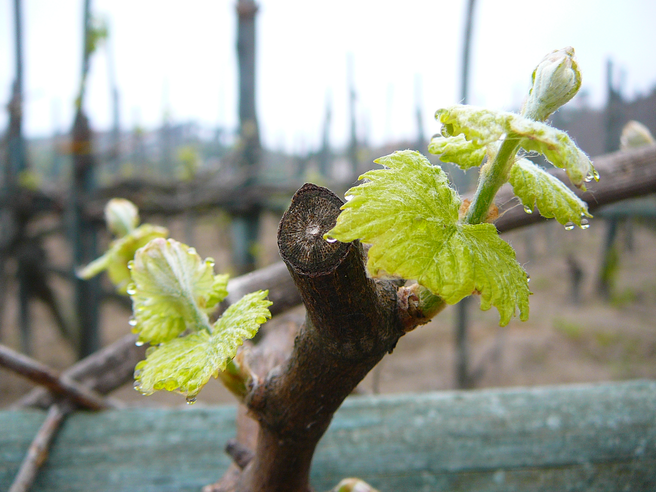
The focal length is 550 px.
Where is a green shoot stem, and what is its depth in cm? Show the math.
Position in the image: (477, 211)
Edges: (423, 314), (513, 138)
Apparent size = sqrt((513 - 423)^2 + (314 - 138)^2) = 198 px
Physical size: about 2.9 cm
Distance = focal length * physical size / apparent size = 550 * 2.9 / 198 = 8.1 cm
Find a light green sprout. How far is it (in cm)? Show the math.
Position in the image: (447, 222)
Edges: (372, 275), (580, 79)
Apparent size = sqrt((580 - 372)^2 + (275 - 79)^2) = 286 px
Physical size: about 4.1 cm
Distance = focal length * physical size / apparent size = 550 * 4.1 / 286 = 7.9 cm
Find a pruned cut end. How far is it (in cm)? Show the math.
Position in the image: (311, 231)
Edges: (309, 274), (313, 184)
Apparent size = sqrt((313 - 309)^2 + (274 - 184)^2) = 90 px
Physical size: about 1.3 cm
Distance = focal length * physical size / apparent size = 550 * 1.3 / 90 = 7.9 cm
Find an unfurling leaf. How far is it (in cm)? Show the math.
Position in the image: (430, 237)
Edges: (359, 185), (526, 306)
Apparent size = sqrt((526 - 359)^2 + (306 - 185)^2) = 206 px
Physical size: about 2.9 cm
Distance = focal length * physical size / apparent size = 550 * 2.9 / 206 = 7.7 cm
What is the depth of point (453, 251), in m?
0.078
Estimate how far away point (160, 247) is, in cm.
10.2
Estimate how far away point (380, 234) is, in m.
0.077
